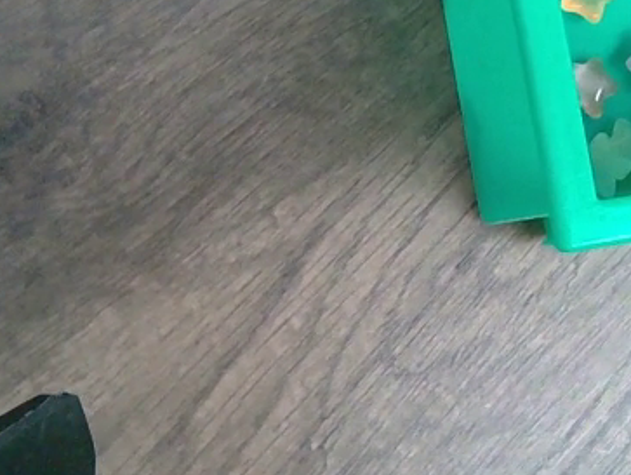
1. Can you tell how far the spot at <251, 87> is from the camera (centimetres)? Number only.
21.8
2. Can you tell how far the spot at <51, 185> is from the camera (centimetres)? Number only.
21.2
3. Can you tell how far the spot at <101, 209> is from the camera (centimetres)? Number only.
21.3
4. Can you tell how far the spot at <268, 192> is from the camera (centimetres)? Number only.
21.8
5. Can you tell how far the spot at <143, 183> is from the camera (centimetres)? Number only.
21.5
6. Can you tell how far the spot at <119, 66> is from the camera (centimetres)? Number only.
21.5
